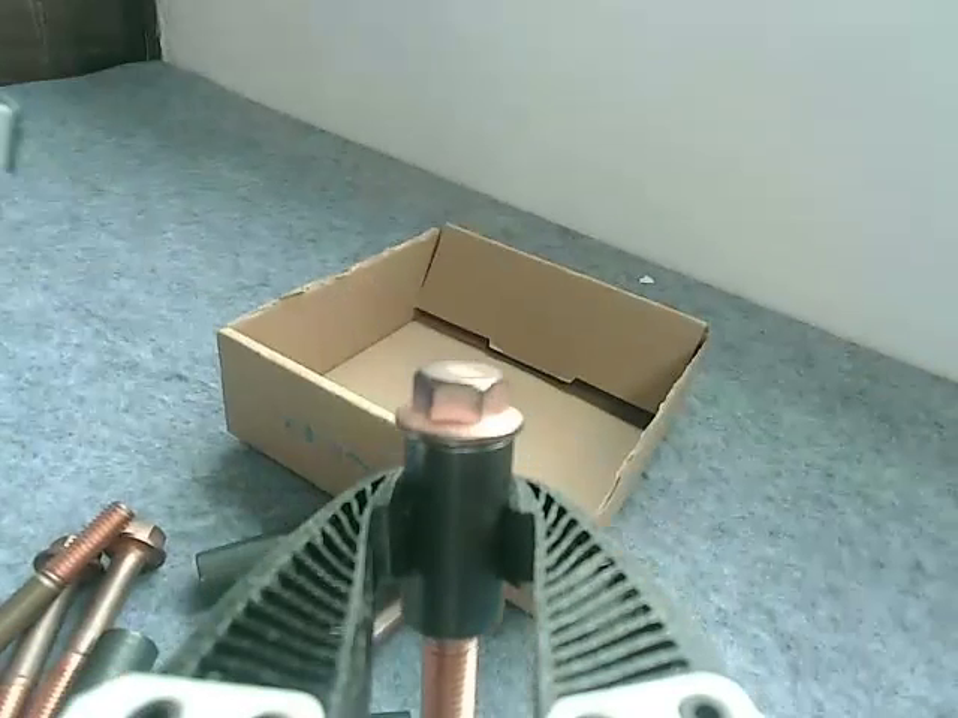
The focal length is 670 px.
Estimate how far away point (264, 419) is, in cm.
26.2
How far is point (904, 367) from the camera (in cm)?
41.4
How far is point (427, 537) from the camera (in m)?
0.112
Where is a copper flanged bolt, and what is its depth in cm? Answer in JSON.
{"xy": [460, 404], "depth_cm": 10.7}
